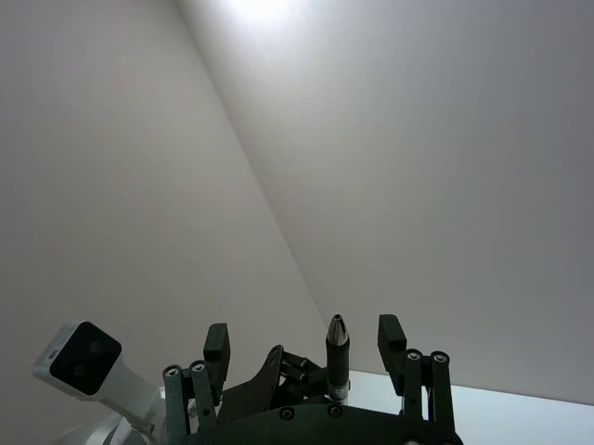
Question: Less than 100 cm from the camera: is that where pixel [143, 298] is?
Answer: yes

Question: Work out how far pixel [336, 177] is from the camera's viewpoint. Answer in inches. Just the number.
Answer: 29.4

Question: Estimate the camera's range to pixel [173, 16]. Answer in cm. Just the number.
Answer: 89.3

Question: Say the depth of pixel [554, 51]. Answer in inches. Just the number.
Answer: 14.8

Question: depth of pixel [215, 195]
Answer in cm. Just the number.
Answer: 87.0

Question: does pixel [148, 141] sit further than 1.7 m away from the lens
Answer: no

